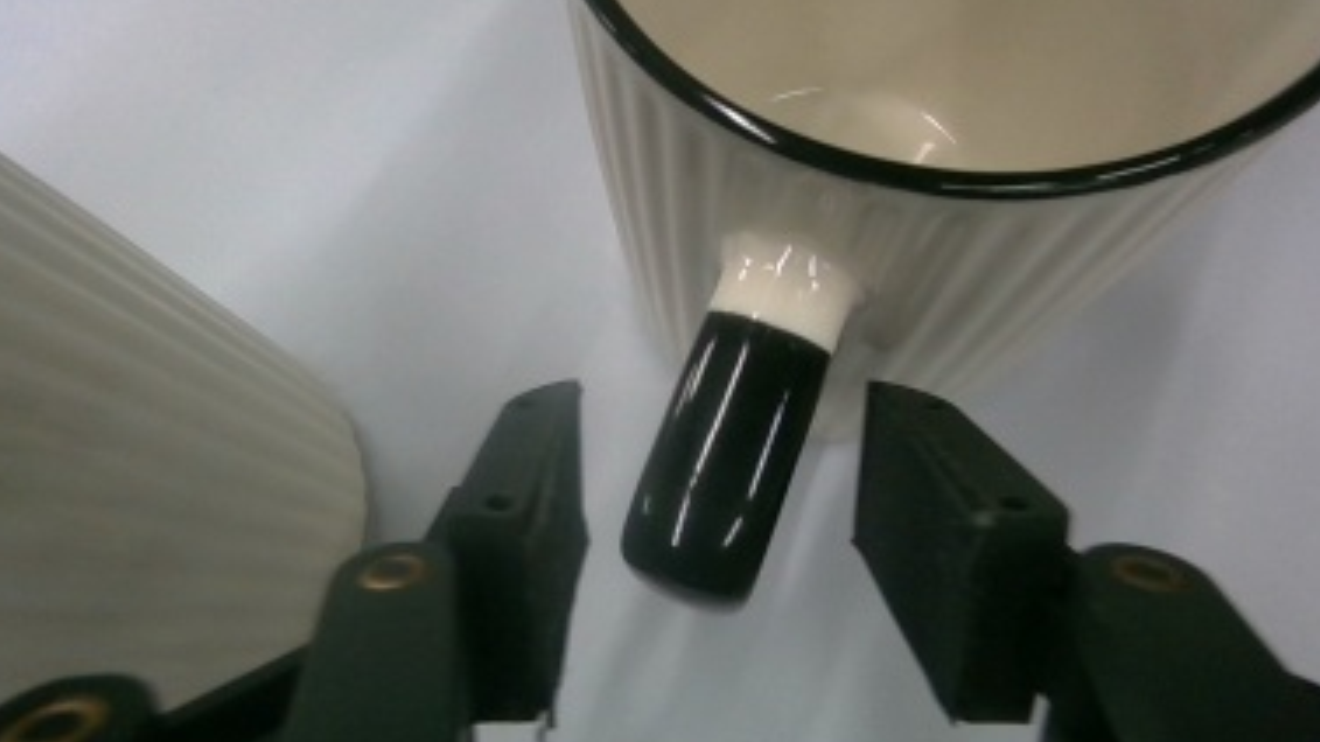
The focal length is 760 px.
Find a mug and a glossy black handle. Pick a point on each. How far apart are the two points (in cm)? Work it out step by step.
Mug: at (1006, 180), depth ≈ 6.5 cm
Glossy black handle: at (723, 460), depth ≈ 7.6 cm
Gap in the image plane ≈ 3.4 cm
Depth gap = 7.6 - 6.5 = 1.1 cm
Total distance = √(gap in the image plane² + depth gap²) = √(3.4² + 1.1²) = 3.6 cm
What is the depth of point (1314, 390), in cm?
15.5
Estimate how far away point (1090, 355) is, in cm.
16.0
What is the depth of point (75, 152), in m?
0.191
